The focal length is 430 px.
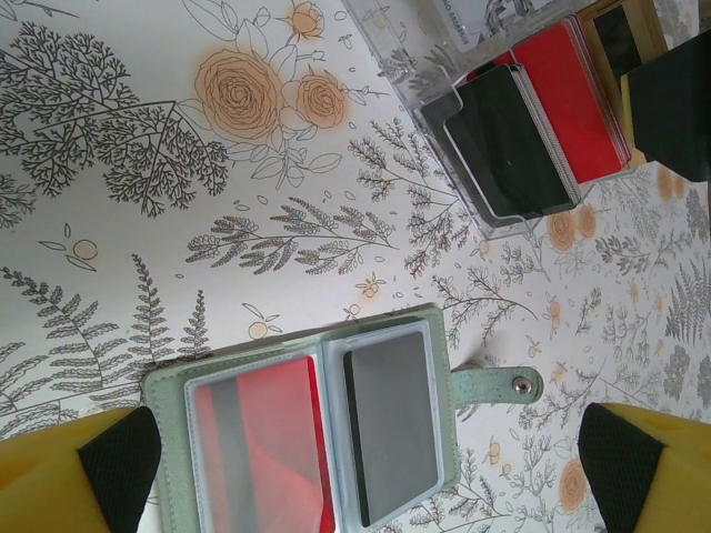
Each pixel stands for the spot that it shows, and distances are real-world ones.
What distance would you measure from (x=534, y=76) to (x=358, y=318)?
153 mm

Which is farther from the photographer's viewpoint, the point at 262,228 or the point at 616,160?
the point at 616,160

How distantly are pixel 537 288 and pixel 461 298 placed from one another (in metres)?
0.082

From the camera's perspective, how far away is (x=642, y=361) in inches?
16.31

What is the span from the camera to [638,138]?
20.2cm

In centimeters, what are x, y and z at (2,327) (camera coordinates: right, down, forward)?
(-11.7, 2.0, 14.0)

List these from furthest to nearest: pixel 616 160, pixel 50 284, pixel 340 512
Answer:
pixel 616 160, pixel 340 512, pixel 50 284

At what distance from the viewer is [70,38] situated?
0.153 metres

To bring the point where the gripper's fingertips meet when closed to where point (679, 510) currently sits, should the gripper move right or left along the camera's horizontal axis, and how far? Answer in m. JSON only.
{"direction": "right", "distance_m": 0.047}

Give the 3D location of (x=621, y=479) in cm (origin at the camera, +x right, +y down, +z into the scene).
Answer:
(4.8, 3.9, 7.9)

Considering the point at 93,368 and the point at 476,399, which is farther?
the point at 476,399

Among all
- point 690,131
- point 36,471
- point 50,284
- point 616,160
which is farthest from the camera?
point 616,160

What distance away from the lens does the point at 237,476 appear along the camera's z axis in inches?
6.99

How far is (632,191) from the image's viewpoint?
413mm

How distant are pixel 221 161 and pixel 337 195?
0.059 meters

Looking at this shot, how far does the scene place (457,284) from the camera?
0.266 meters

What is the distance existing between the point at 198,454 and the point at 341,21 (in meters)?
0.215

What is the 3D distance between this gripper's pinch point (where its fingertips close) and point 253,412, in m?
0.102

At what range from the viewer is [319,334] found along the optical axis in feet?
0.678

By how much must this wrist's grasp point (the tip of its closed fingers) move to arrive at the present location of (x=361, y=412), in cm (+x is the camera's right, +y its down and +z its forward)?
(-0.1, 3.6, 11.6)

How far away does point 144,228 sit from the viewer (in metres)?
0.166

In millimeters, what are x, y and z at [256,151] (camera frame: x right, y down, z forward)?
(-46, -52, 193)

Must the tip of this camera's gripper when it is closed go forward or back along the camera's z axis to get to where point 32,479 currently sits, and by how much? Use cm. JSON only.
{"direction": "back", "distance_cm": 3.1}

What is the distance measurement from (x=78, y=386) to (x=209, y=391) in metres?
0.045

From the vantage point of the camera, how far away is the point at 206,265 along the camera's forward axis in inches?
7.04

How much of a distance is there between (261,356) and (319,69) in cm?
14.1
